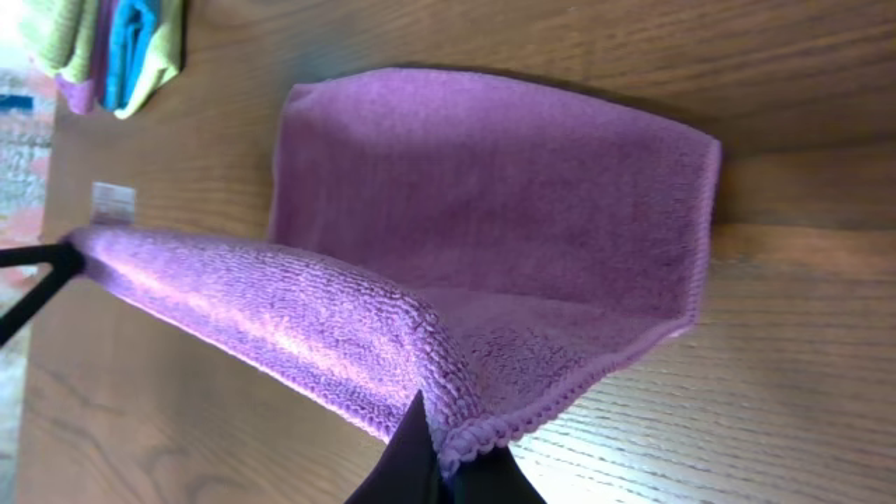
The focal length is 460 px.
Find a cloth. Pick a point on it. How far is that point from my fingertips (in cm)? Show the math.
Where the fingertips would meet: at (442, 416), depth ≈ 9.5 cm
Cloth: at (160, 70), depth ≈ 48.3 cm
Forward = object depth - fingertip depth = 48.3 - 9.5 = 38.8 cm
Right of the fingertips ≈ -30.4 cm
Down from the fingertips ≈ -22.8 cm
Distance = √(forward² + right² + down²) = √(38.8² + (-30.4)² + (-22.8)²) = 54.3 cm
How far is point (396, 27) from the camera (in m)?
0.293
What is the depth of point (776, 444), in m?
0.161
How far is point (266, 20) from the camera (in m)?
0.388
